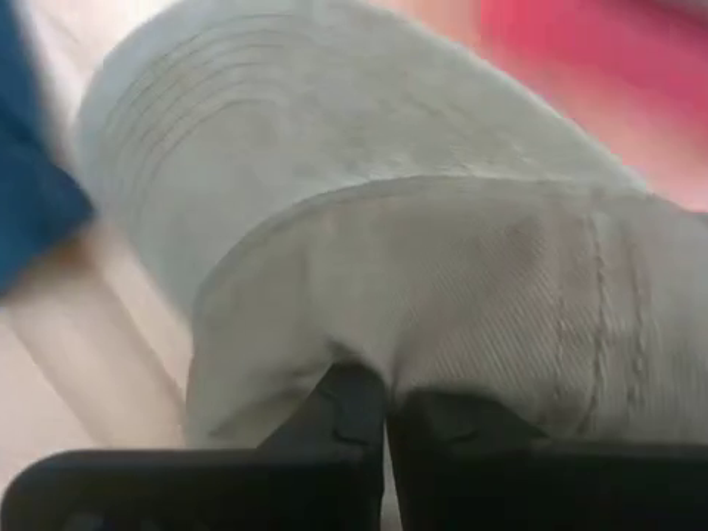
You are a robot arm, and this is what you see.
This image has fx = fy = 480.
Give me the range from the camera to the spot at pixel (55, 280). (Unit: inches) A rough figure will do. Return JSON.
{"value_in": 9}
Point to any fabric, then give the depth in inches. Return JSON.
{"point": [369, 362], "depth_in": 3}
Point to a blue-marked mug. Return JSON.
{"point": null}
